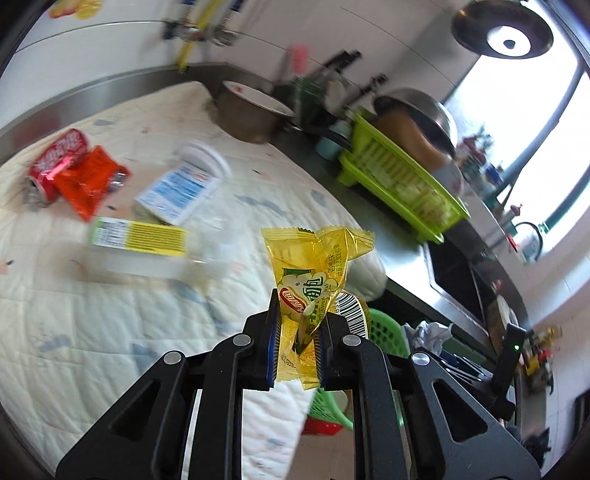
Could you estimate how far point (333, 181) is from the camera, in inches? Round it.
Approximately 23 in.
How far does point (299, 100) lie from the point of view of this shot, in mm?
Its depth is about 580 mm.
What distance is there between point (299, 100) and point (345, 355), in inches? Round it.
Close to 27 in.
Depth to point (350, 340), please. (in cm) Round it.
Roughly 8 cm.
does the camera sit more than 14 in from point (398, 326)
Yes.
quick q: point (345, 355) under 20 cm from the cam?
Yes.
